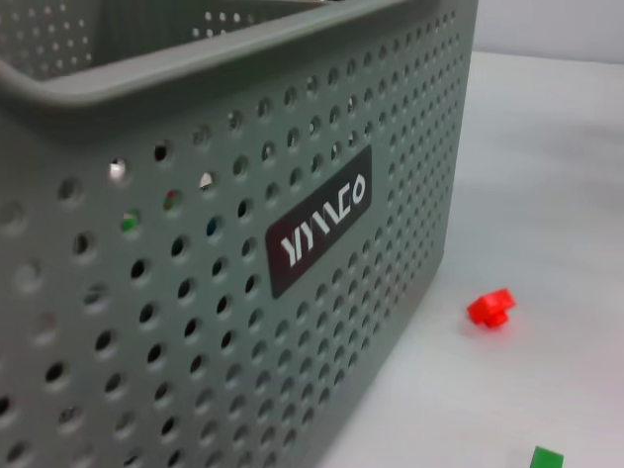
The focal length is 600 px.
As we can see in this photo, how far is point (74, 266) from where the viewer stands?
0.337ft

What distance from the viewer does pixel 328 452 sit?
0.749ft

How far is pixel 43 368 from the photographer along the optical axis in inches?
4.05

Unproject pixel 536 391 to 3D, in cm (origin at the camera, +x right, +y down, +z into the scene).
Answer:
(9.4, 6.6, 25.6)

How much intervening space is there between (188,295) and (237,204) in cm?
2.3

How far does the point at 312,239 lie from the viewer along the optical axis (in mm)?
166

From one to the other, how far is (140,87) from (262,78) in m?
0.041

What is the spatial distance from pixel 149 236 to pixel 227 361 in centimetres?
4.6

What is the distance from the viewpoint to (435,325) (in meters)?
0.297

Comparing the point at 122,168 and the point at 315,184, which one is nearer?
the point at 122,168

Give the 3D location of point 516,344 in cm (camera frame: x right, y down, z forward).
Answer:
(9.5, 5.2, 28.3)

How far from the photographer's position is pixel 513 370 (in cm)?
26.7

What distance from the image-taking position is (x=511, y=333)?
0.950 feet

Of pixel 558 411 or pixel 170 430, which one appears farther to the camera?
pixel 558 411

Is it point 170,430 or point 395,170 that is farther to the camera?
point 395,170

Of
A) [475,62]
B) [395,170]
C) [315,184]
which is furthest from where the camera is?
[475,62]

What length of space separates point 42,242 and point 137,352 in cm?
3.4

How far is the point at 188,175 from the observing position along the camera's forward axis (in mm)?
119

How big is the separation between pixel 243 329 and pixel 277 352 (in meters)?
0.020

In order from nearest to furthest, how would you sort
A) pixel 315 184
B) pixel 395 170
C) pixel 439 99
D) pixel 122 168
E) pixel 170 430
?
pixel 122 168 < pixel 170 430 < pixel 315 184 < pixel 395 170 < pixel 439 99

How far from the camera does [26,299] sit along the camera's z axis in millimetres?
96

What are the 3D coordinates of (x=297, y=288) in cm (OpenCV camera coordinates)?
(-0.4, 1.5, 16.5)

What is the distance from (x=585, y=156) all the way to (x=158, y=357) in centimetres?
44.2
